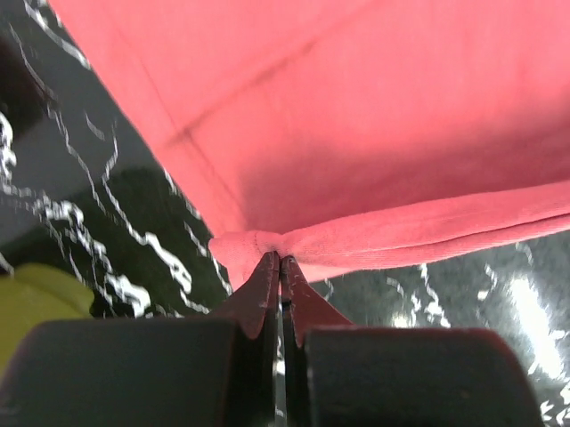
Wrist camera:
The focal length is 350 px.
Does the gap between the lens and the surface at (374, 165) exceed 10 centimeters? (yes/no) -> yes
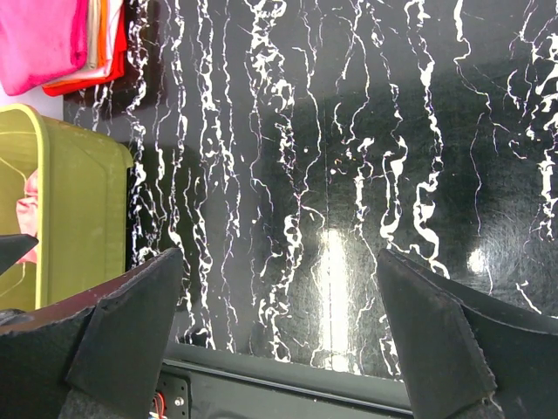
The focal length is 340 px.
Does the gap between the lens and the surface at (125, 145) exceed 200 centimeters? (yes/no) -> no
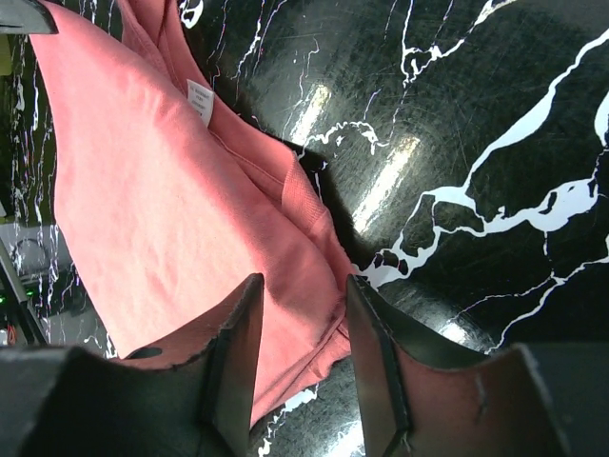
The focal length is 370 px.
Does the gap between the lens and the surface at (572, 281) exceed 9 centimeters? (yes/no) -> yes
